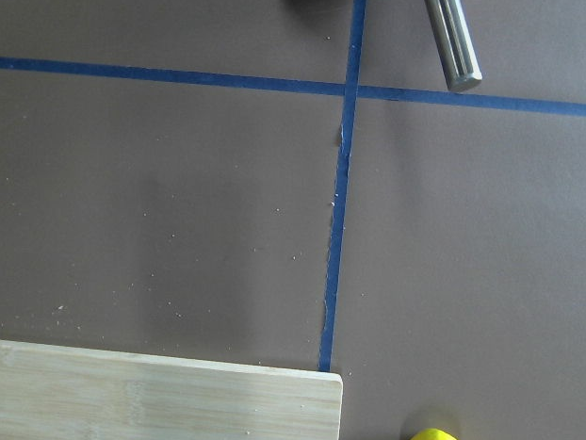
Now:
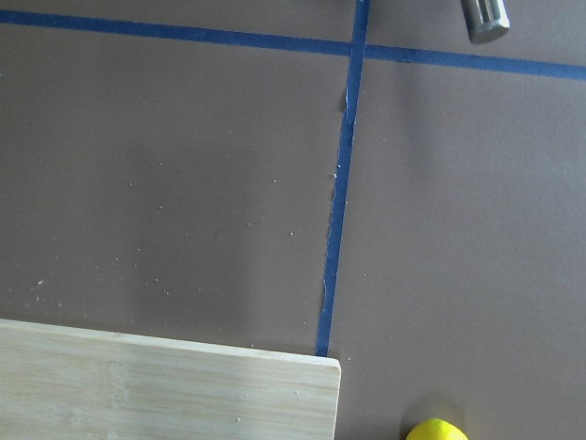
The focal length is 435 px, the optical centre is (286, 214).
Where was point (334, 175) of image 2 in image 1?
[332, 203]
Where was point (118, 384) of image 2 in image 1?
[134, 402]
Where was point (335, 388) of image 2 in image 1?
[338, 401]
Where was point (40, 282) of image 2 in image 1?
[60, 307]
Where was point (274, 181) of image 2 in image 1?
[277, 210]
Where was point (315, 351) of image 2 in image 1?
[318, 367]
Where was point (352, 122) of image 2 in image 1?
[348, 154]
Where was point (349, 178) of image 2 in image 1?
[346, 206]
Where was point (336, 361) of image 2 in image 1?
[338, 376]
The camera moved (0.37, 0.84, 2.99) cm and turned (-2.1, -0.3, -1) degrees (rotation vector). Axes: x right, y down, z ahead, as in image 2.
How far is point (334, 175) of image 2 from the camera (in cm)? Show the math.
Match in image 1: (332, 203)
Lens distortion: small
Corrected for the turn = (332, 203) rotated by (2.1, 0.3, 1) degrees = (335, 188)
Disparity in y = 188 - 175 = 13 px
Pixels from centre = 188 - 214 = -26 px
Depth = (focal length * move down - pixels from centre * move ahead) / disparity = (435 * 0.84 - (-26) * 2.99) / 13 = (365.4 - (-77.74)) / 13 = 443.14 / 13 = 34.1 cm
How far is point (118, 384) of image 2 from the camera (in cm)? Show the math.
Match in image 1: (134, 402)
Lens distortion: small
Corrected for the turn = (134, 402) rotated by (2.1, 0.3, 1) degrees = (136, 380)
Disparity in x = 136 - 118 = 18 px
Pixels from centre = 136 - 286 = -150 px
Depth = (focal length * move right - pixels from centre * move ahead) / disparity = (435 * 0.37 - (-150) * 2.99) / 18 = (160.95 - (-448.5)) / 18 = 609.45 / 18 = 33.9 cm
